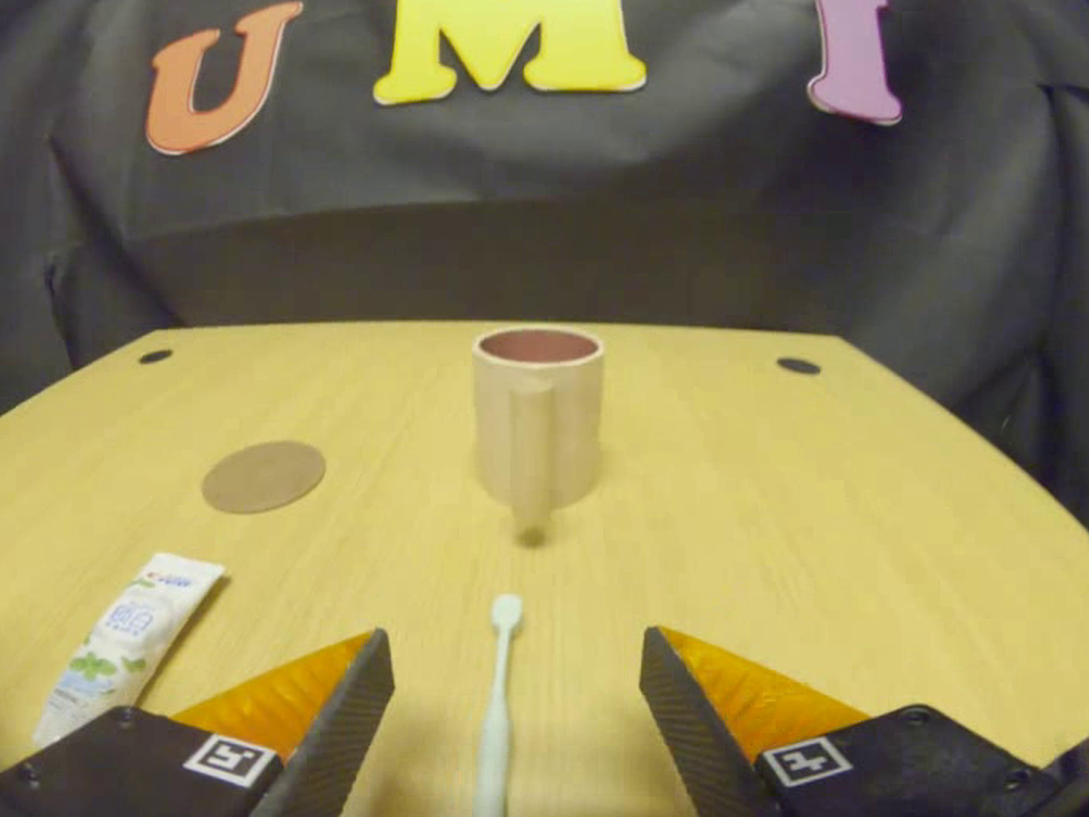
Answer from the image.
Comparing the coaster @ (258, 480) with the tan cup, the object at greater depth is the coaster.
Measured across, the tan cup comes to 7.2 centimeters.
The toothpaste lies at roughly 16.4 centimeters from the camera.
